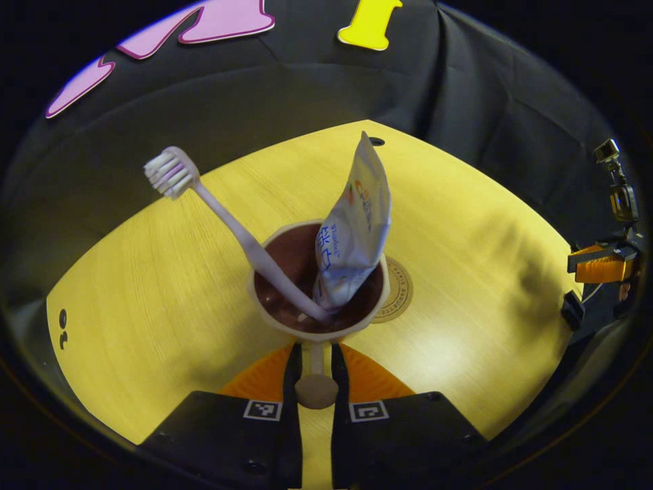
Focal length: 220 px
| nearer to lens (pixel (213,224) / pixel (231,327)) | Pixel (231,327). |
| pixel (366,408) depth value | 2.5 in. |
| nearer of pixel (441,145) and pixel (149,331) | Pixel (149,331). |
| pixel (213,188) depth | 13.5 in. |
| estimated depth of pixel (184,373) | 6.4 in. |
